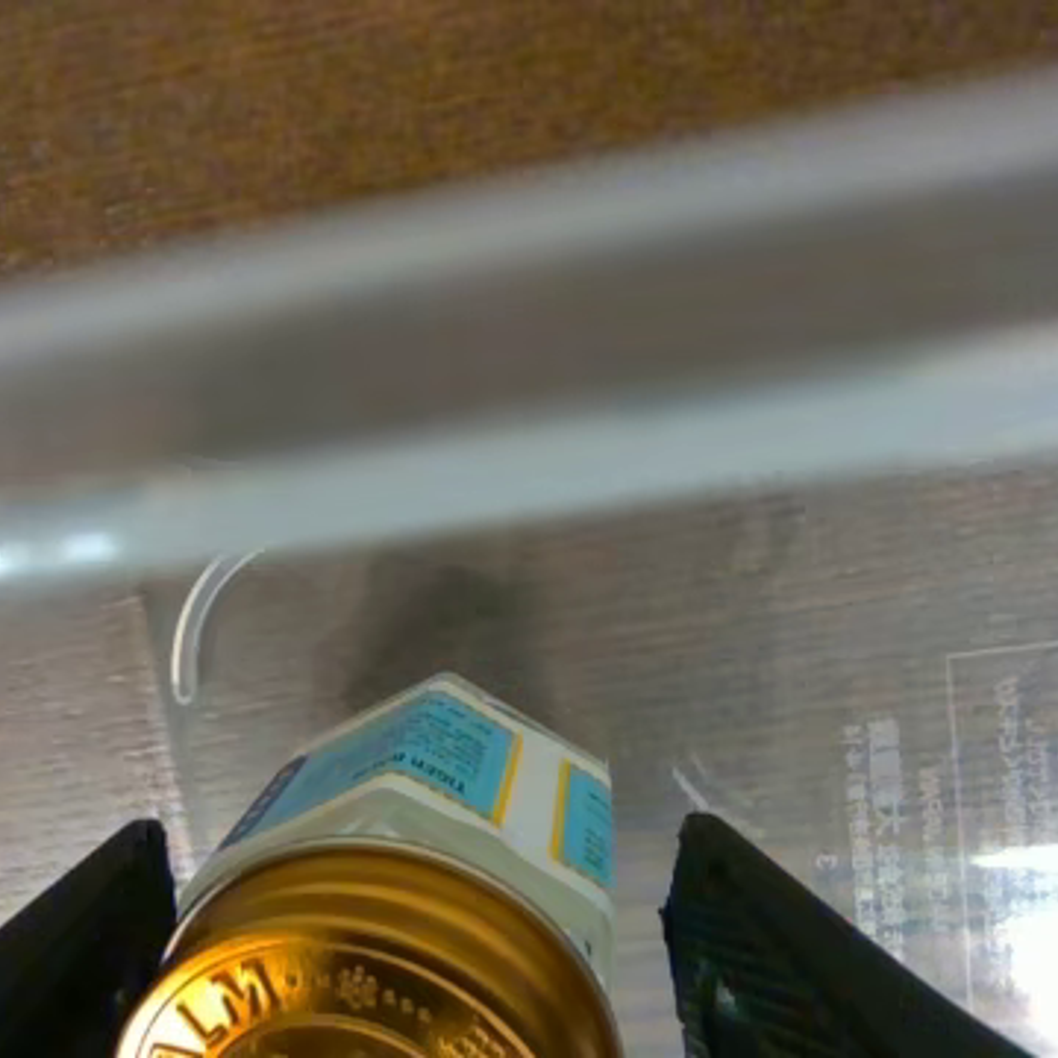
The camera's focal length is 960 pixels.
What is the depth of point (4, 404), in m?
0.128
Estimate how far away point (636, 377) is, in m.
0.115
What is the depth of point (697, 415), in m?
0.114
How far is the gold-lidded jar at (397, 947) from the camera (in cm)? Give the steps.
Actual size ≈ 3.1 cm
Opposite edges: (171, 947), (574, 947)
Size in pixels = 574 - 171 = 403 px
Depth = focal length · actual size / size in pixels = 960 · 3.1 / 403 = 7.4 cm
